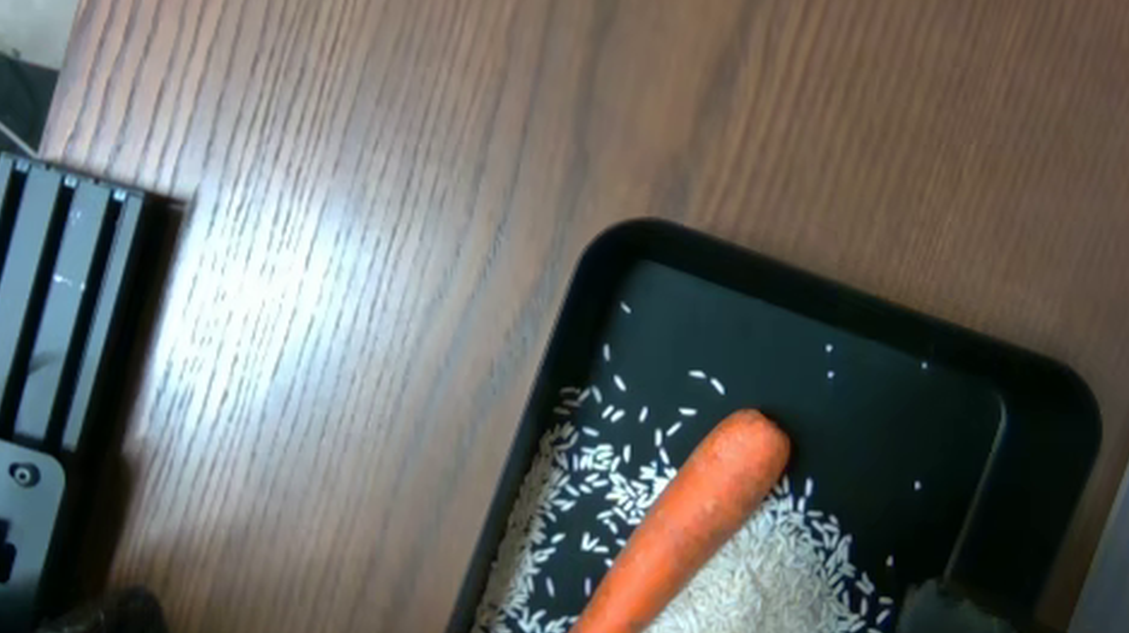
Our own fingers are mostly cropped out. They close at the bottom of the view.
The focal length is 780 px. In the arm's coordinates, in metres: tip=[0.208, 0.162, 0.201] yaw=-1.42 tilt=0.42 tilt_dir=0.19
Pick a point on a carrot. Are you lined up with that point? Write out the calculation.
Carrot: pixel (718, 487)
Where the gripper would land: (539, 419)
Error right in the image: about 0.064 m
Error up in the image: about -0.021 m
Image right, in the arm's axes = (cos(yaw), sin(yaw)) = (cos(-1.42), sin(-1.42)) = (0.150, -0.989)
Image up, in the arm's axes = (-sin(yaw), cos(yaw)) = (0.989, 0.150)
Move = error right * image right + error up * image up = 0.064 * (0.150, -0.989) + (-0.021) * (0.989, 0.150) = (-0.011, -0.066) m
Target = tip + move = (0.208, 0.162) + (-0.011, -0.066) = (0.197, 0.096) m
Distance to move = sqrt((-0.011)^2 + (-0.066)^2) = 0.067 m
Lined up (within 0.02 m)? 0.067 >= 0.02, so no
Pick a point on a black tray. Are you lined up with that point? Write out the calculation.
Black tray: pixel (944, 432)
Where the gripper would land: (539, 419)
Error right in the image: about 0.155 m
Error up in the image: about -0.003 m
Image right, in the arm's axes = (cos(yaw), sin(yaw)) = (cos(-1.42), sin(-1.42)) = (0.150, -0.989)
Image up, in the arm's axes = (-sin(yaw), cos(yaw)) = (0.989, 0.150)
Move = error right * image right + error up * image up = 0.155 * (0.150, -0.989) + (-0.003) * (0.989, 0.150) = (0.020, -0.154) m
Target = tip + move = (0.208, 0.162) + (0.020, -0.154) = (0.228, 0.008) m
Distance to move = sqrt(0.020^2 + (-0.154)^2) = 0.155 m
Lined up (within 0.02 m)? 0.155 >= 0.02, so no
